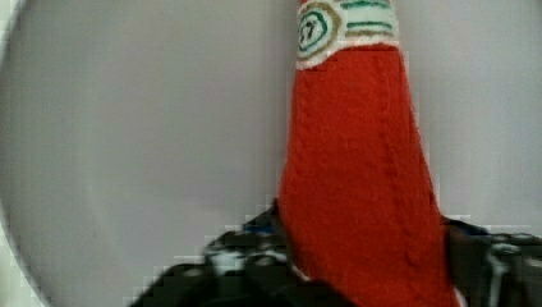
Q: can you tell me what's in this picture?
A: a long red item with a white band marked in green sits between black gripper jaws, over a round, pale grey surface.
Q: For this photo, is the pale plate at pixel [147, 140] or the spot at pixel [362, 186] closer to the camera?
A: spot at pixel [362, 186]
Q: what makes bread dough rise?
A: yeast
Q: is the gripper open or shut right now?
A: it's open, with its two black jaws apart on either side of the item between them.
